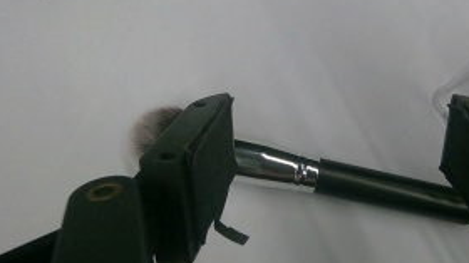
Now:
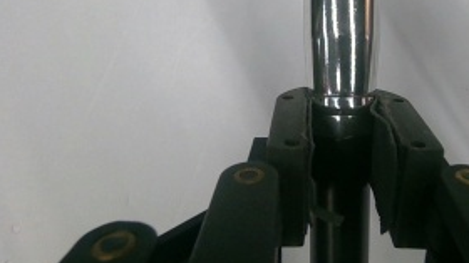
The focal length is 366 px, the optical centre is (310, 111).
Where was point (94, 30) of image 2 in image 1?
[70, 88]
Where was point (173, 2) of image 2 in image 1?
[149, 67]
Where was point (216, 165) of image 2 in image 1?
hidden
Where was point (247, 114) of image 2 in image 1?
hidden
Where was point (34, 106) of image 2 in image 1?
out of view
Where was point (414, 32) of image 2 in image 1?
[362, 108]
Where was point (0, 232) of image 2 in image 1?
out of view
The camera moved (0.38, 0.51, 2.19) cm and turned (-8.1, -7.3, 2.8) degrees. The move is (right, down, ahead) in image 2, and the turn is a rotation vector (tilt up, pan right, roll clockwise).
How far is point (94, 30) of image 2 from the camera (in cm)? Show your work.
In image 1: (70, 88)
Lens distortion: small
Without the rotation = (70, 88) rotated by (8.1, 7.3, -2.8) degrees = (127, 49)
Parallax in x = 127 − 94 = 33 px
Pixels from centre = 127 − 310 = -183 px
Depth = (focal length × move right − pixels from centre × move ahead) / parallax = (366 × 0.38 − (-183) × 2.19) / 33 = (139.08 − (-400.77)) / 33 = 539.85 / 33 = 16.4 cm
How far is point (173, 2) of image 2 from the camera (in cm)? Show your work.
In image 1: (149, 67)
Lens distortion: small
Without the rotation = (149, 67) rotated by (8.1, 7.3, -2.8) degrees = (196, 23)
Parallax in x = 196 − 173 = 23 px
Pixels from centre = 196 − 310 = -114 px
Depth = (focal length × move right − pixels from centre × move ahead) / parallax = (366 × 0.38 − (-114) × 2.19) / 23 = (139.08 − (-249.66)) / 23 = 388.74 / 23 = 16.9 cm
